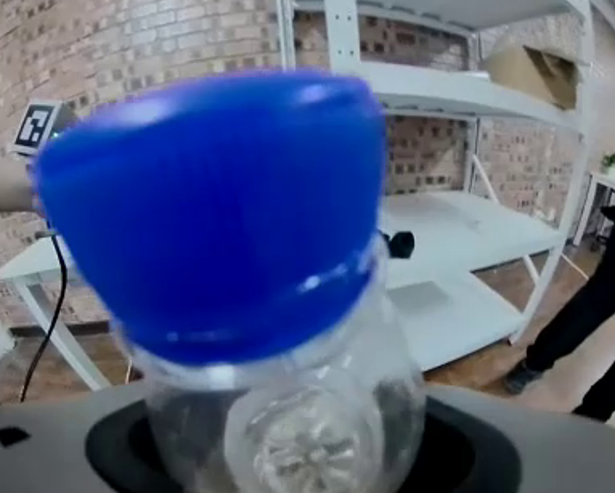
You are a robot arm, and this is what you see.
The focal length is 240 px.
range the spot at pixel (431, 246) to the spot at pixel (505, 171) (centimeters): 116.1
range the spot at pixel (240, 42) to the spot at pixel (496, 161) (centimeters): 148.0
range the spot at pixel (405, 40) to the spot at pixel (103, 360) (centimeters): 218.6
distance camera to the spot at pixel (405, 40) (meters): 0.861
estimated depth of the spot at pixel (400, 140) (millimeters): 1055
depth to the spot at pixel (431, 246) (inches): 25.4
